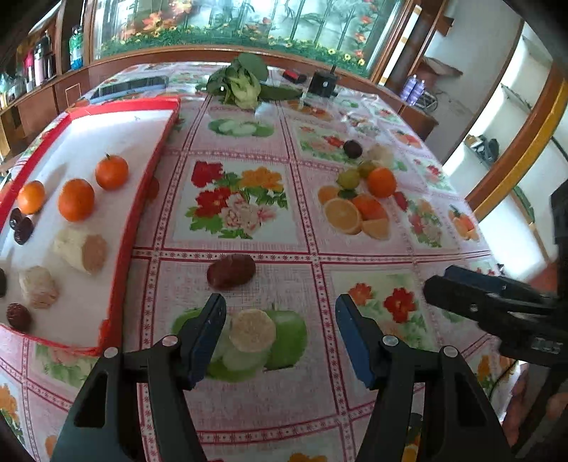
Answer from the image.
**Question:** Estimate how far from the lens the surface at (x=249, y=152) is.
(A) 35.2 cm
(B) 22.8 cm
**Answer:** B

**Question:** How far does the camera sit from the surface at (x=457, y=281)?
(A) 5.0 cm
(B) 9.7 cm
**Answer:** B

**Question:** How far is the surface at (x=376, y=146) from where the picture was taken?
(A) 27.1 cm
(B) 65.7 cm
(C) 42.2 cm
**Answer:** A

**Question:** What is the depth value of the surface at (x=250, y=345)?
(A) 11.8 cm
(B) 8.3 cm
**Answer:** A

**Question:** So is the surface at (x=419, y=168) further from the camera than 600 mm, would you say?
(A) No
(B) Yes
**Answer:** A

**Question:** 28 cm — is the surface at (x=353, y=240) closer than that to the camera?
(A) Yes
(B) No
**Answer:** A

